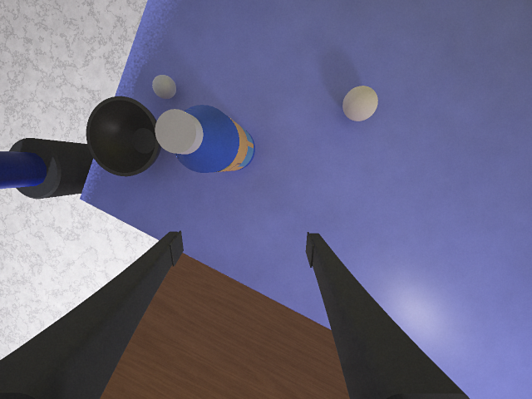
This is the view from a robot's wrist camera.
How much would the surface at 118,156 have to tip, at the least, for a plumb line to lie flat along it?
~33 deg

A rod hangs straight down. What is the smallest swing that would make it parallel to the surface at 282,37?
~90 deg

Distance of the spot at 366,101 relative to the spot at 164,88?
~25 centimetres

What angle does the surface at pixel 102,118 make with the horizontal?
~68 deg

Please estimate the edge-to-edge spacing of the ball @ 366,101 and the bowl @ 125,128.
~23 centimetres

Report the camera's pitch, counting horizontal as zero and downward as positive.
~80 deg

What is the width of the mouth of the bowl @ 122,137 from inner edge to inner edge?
~9 centimetres

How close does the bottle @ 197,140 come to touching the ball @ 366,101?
~12 centimetres

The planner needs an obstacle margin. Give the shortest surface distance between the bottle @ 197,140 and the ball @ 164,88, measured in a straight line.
~7 centimetres

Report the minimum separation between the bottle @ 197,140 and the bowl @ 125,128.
~5 centimetres

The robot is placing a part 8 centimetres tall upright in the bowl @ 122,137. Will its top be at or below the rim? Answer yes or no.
no

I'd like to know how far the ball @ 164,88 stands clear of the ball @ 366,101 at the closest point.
~22 centimetres

